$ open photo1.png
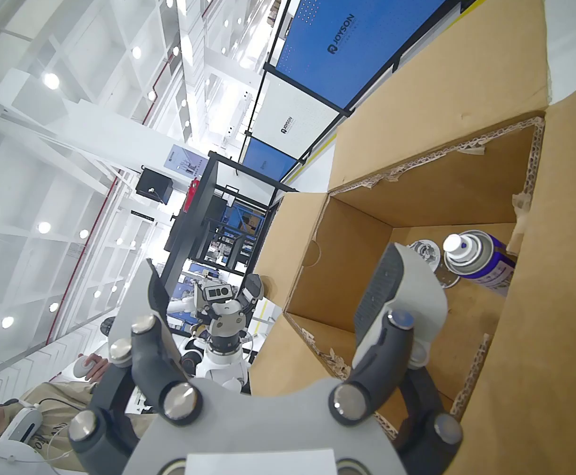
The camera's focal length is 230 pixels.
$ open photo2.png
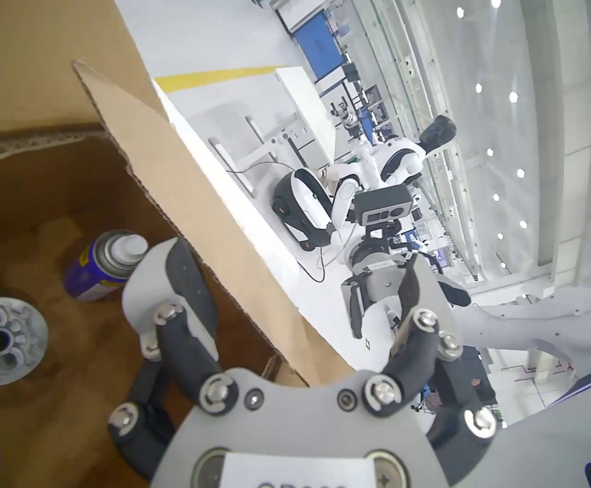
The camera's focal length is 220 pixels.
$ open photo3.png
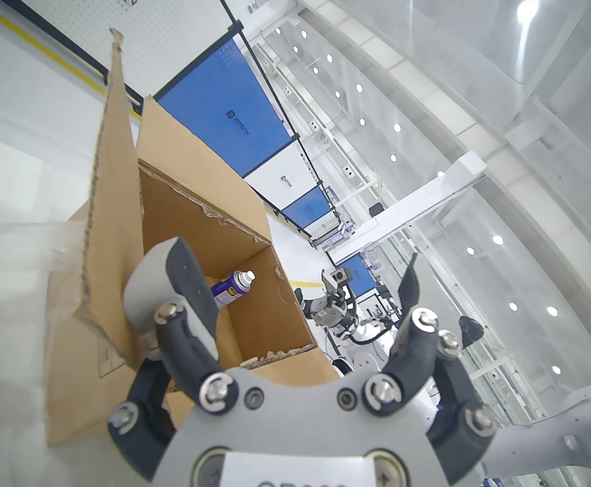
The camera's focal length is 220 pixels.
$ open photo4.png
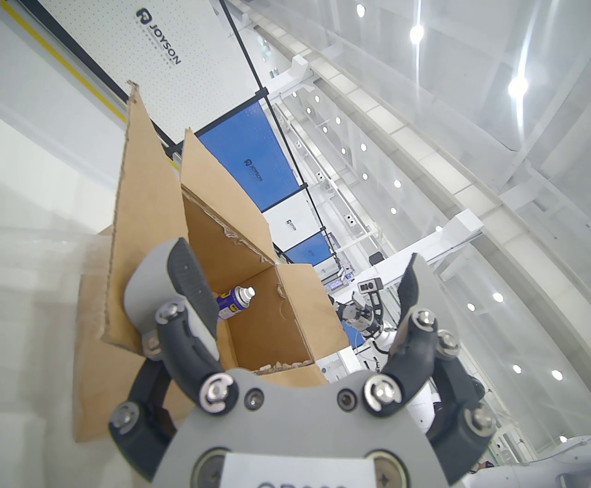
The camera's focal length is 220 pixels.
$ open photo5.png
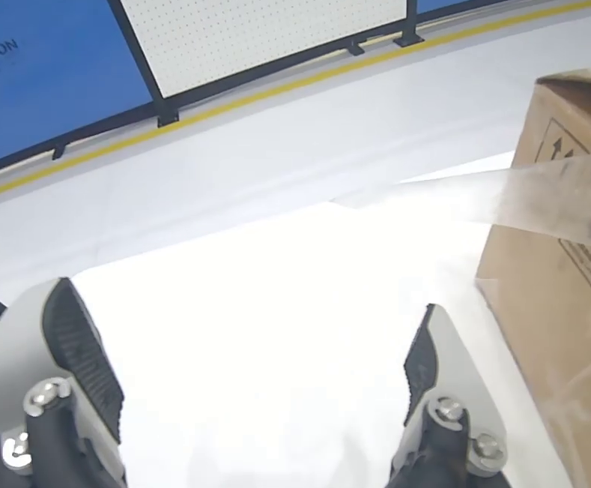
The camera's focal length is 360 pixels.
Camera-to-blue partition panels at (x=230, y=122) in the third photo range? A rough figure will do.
95 in

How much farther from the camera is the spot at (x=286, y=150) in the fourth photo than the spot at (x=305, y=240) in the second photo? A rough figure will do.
27 in

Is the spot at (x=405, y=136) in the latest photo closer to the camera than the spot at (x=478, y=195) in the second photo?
yes

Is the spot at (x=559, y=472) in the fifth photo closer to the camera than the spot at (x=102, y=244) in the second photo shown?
no

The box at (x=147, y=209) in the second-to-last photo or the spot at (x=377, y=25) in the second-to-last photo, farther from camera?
the spot at (x=377, y=25) in the second-to-last photo

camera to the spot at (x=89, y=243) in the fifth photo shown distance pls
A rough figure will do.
59 in

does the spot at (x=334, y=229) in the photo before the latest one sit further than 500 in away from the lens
no

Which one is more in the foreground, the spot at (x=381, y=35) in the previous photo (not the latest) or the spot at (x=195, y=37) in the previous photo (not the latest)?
the spot at (x=195, y=37) in the previous photo (not the latest)

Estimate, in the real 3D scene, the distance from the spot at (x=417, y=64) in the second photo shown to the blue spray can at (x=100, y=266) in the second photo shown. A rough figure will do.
308 in

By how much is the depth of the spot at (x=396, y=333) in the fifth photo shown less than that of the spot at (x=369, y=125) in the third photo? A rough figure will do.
294 in

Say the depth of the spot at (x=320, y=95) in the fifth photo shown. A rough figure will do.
80 in

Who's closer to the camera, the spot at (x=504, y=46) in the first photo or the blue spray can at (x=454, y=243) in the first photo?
the spot at (x=504, y=46) in the first photo

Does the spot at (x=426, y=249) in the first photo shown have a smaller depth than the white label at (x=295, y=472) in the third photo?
no

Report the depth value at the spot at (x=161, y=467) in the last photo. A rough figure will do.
9 in

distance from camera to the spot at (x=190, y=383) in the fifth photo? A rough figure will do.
11 in

